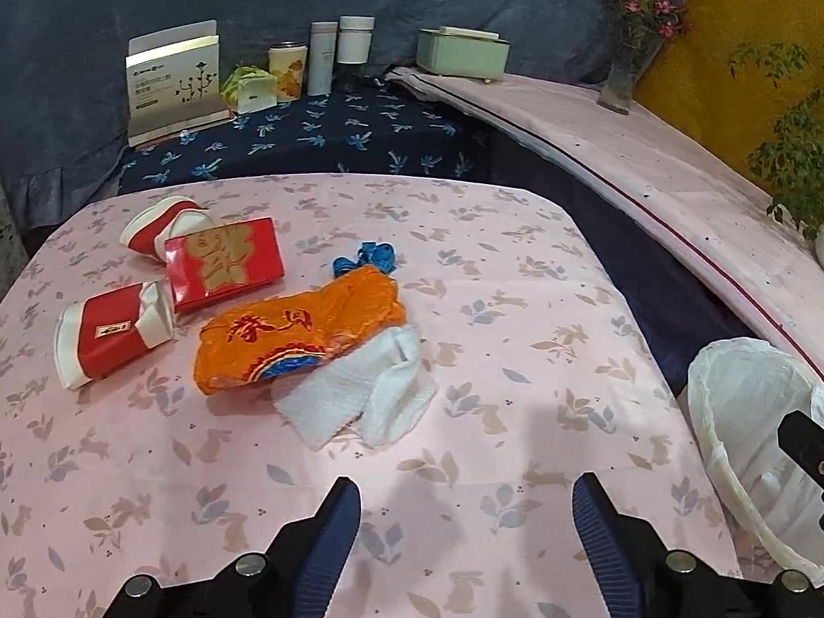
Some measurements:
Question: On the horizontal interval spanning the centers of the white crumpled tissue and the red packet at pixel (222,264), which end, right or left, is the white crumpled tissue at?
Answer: Right

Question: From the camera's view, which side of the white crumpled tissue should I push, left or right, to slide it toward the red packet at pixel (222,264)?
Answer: Right

